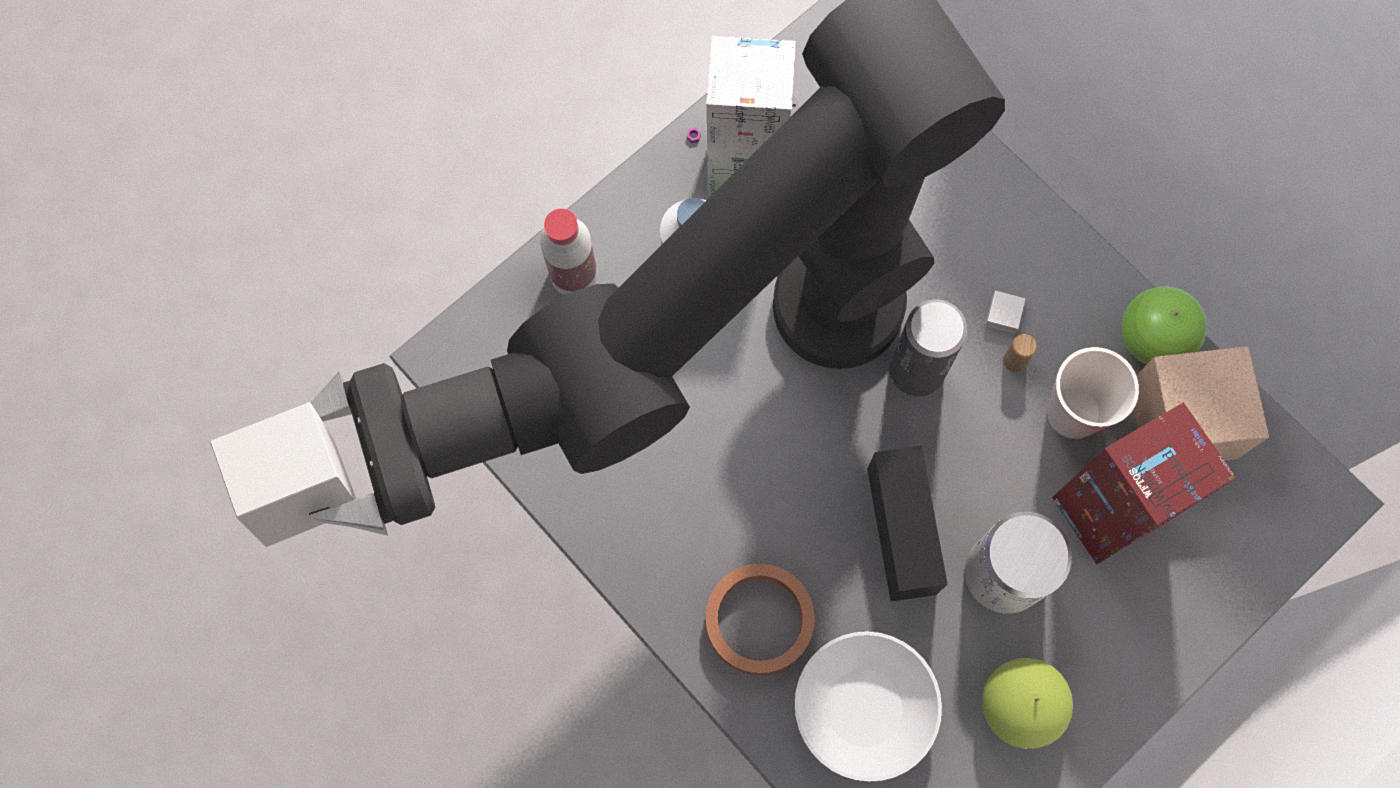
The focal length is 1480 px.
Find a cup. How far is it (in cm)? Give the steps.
Location: (1091, 393)
Edge pixels: (1047, 409), (1133, 370)
Size in pixels = sqrt((1133 - 1047)^2 + (409 - 370)^2) = 94 px
True size ≈ 8.3 cm
Depth = focal length * true size / size in pixels = 1480 * 8.3 / 94 = 130.7 cm
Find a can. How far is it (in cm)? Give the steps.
Location: (1018, 562)
Edge pixels: (987, 532), (1048, 594)
Size in pixels = sqrt((1048 - 987)^2 + (594 - 532)^2) = 87 px
True size ≈ 7.2 cm
Depth = focal length * true size / size in pixels = 1480 * 7.2 / 87 = 122.5 cm
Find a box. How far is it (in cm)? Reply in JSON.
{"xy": [745, 100], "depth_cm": 126.7}
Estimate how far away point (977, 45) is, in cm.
181.0
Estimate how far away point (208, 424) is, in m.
2.203
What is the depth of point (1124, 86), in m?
1.617
